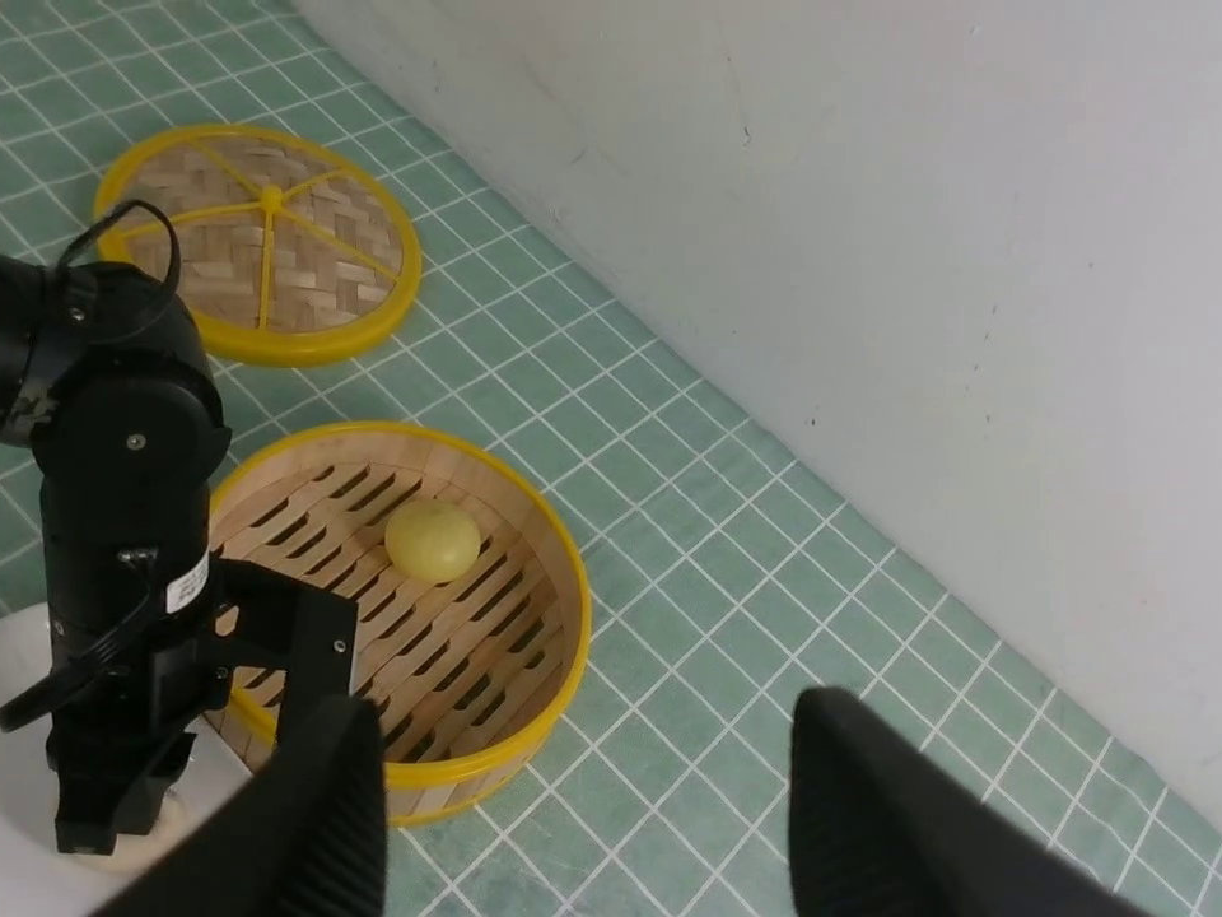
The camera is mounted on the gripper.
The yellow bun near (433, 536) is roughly 5.5 cm across.
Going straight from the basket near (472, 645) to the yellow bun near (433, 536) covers 6.7 cm.
